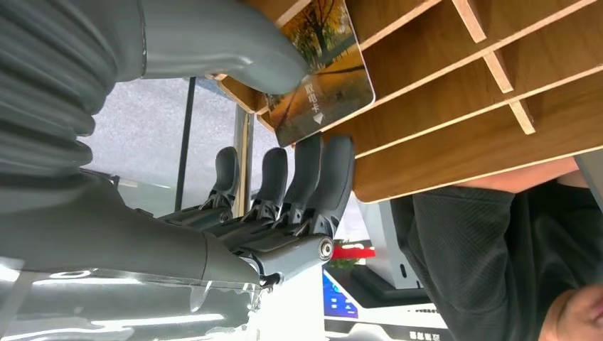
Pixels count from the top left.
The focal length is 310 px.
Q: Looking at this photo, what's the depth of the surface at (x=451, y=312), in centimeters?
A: around 50.6 centimeters
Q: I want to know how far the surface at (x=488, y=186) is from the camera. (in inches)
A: around 18.4 inches
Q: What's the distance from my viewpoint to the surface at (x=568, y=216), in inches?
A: around 22.2 inches
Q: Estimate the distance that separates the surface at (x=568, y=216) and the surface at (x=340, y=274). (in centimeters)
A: around 71.6 centimeters
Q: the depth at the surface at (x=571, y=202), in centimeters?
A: around 56.6 centimeters
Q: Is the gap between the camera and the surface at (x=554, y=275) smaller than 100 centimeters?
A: yes
